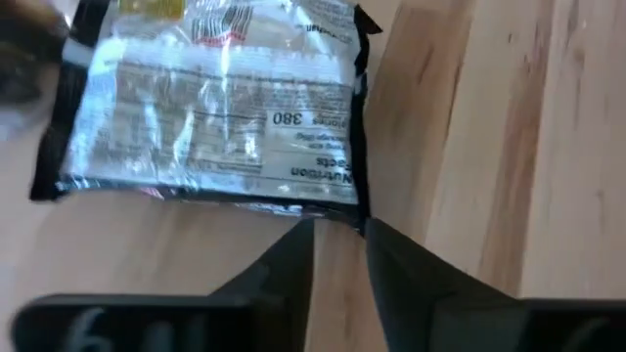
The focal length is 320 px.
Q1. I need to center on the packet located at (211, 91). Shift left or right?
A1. left

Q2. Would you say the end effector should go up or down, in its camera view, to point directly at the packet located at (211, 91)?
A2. up

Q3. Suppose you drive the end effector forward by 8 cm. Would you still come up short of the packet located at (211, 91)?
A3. nope

